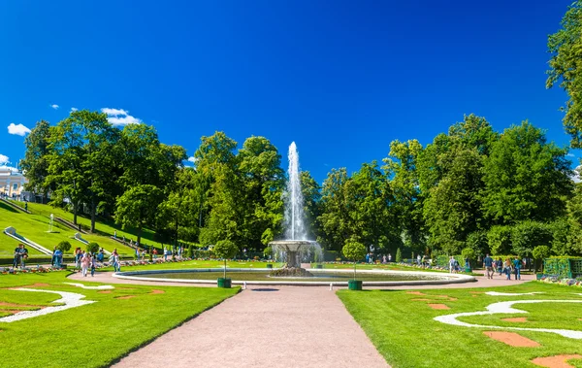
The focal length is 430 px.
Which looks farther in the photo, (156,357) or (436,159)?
(436,159)

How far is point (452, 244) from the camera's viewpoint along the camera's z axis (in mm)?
51906

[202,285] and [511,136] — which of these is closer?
[202,285]

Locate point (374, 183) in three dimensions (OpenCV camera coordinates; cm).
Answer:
(1265, -15, 6519)

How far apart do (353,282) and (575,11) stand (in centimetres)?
2671

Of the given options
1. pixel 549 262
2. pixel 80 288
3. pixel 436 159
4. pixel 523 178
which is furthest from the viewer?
pixel 436 159

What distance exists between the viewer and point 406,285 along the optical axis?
78.0 feet

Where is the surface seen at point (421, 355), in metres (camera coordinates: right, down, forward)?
(2.51, 3.30, 8.31)

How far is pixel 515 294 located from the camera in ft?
67.3

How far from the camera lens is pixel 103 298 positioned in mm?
16266

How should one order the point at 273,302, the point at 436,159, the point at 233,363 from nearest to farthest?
the point at 233,363 → the point at 273,302 → the point at 436,159

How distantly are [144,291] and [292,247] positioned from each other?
45.8 ft

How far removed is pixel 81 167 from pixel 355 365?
6715cm

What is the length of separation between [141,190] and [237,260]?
18788mm

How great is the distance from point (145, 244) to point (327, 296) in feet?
177

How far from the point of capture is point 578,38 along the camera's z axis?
28.6 m

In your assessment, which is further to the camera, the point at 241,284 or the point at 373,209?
the point at 373,209

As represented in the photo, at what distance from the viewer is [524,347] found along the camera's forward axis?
29.6ft

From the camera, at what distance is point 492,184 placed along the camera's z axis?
4953cm

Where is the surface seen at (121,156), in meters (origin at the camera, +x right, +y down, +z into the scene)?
(-27.25, -4.37, 69.62)

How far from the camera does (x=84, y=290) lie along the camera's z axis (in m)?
19.0

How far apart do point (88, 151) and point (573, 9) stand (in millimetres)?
64484

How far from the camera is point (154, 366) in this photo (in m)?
7.41
